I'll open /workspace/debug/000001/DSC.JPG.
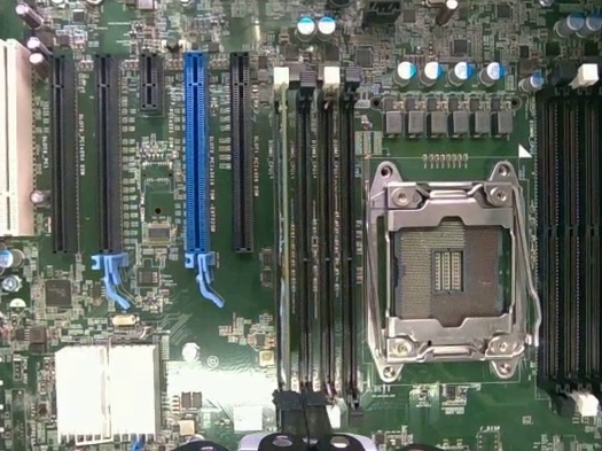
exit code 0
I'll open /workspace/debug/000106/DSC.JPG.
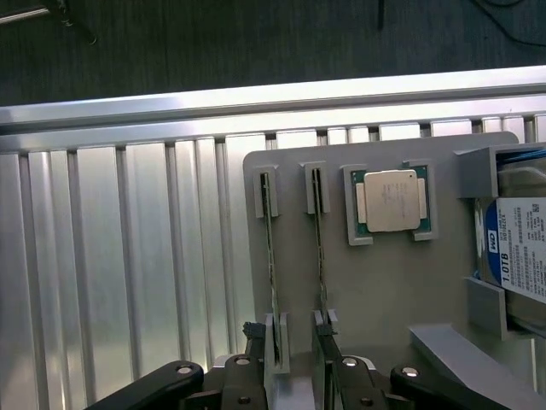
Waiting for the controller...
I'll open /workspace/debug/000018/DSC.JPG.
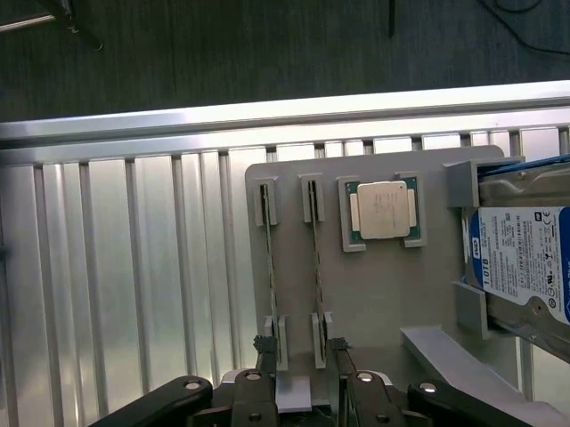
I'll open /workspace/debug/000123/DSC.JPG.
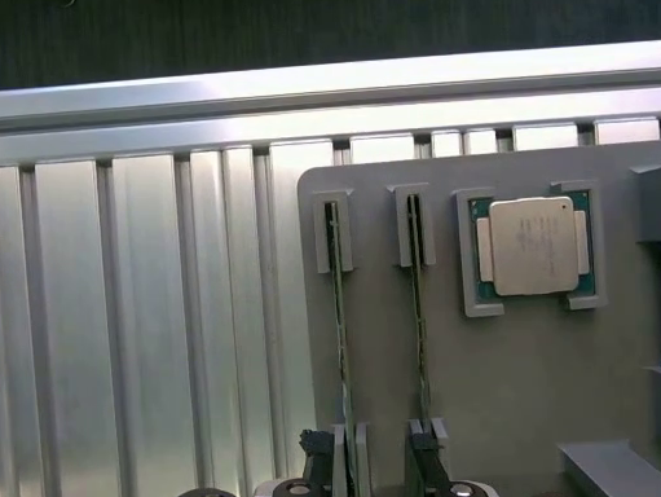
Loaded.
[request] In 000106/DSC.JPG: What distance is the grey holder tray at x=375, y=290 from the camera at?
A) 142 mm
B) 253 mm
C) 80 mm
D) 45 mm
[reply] B
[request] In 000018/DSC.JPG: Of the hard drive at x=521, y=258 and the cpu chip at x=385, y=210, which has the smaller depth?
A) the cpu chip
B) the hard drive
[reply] B
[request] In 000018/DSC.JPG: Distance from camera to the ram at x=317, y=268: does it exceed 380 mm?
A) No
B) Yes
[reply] A
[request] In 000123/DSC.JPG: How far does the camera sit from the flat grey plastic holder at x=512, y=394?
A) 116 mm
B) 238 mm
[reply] B
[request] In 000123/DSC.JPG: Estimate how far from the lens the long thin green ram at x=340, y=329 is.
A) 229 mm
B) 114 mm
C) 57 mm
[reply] A
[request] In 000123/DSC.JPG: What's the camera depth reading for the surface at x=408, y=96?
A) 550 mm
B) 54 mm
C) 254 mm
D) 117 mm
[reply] C
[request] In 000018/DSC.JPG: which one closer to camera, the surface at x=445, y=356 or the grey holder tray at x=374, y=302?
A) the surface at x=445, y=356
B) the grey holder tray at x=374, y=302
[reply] A
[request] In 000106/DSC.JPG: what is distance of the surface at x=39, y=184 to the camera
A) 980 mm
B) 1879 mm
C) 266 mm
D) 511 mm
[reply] C
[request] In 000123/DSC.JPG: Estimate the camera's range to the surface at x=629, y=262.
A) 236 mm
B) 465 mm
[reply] A
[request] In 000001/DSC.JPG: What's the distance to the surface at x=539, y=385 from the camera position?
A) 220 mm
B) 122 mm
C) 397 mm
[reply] A
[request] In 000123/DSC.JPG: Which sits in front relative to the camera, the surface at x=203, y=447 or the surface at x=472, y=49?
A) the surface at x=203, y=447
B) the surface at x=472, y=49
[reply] A
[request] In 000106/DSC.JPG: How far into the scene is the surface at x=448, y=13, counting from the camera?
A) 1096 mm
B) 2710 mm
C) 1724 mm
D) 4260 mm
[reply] A
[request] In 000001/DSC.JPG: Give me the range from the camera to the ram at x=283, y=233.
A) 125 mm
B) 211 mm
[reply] B
